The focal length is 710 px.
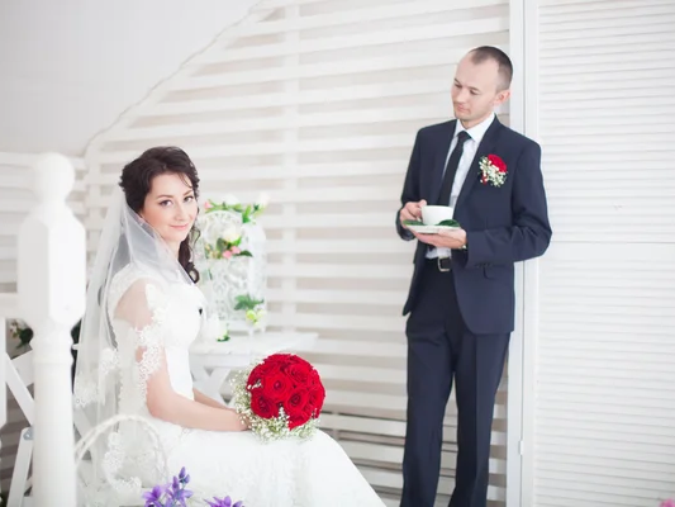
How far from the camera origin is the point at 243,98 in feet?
11.5

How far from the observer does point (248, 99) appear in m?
3.49

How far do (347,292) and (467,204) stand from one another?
2.77 ft

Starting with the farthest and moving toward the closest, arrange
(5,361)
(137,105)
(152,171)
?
(137,105) > (152,171) > (5,361)

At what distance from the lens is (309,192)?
3369 millimetres

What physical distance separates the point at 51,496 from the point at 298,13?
8.89 ft

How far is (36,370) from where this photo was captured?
4.44 feet

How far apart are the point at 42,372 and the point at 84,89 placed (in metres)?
2.28

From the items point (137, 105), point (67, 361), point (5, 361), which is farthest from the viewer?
point (137, 105)

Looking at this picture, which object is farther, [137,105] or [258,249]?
[137,105]

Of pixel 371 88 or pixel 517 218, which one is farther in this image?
pixel 371 88

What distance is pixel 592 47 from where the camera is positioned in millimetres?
2804

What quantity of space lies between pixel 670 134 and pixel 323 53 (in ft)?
5.54

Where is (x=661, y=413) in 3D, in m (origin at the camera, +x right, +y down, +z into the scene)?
(1.23, 0.61, 2.72)

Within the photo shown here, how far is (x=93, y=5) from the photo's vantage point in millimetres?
2778

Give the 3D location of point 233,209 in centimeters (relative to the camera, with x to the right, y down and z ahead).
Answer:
(-44, -19, 303)

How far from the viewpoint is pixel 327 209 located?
362cm

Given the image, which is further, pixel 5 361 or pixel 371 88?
pixel 371 88

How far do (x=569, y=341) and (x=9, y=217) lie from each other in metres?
2.59

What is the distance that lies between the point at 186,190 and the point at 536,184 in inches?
51.2

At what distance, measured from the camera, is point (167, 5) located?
3148 millimetres

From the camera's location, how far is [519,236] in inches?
103

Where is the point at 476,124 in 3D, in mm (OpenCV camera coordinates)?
(539, -498, 2763)
